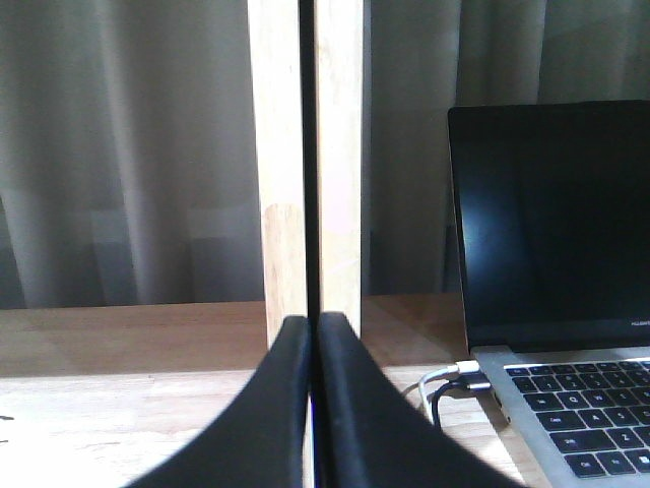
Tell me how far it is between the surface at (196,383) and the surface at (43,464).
around 115 millimetres
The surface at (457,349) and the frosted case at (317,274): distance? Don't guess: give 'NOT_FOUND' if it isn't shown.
NOT_FOUND
